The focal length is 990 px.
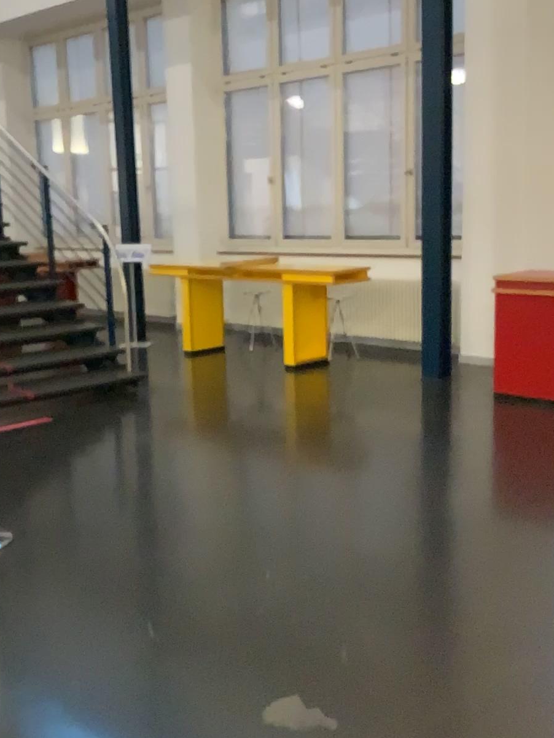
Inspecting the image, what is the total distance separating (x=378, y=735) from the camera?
2.84 m

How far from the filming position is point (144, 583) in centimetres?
396

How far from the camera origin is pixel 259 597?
12.5 ft

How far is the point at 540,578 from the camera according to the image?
393 centimetres

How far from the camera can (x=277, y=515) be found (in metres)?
4.69

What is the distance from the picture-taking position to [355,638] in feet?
11.3

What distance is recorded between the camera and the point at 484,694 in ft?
10.1

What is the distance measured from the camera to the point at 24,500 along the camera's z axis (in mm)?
4896

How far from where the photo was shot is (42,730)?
2.88 m
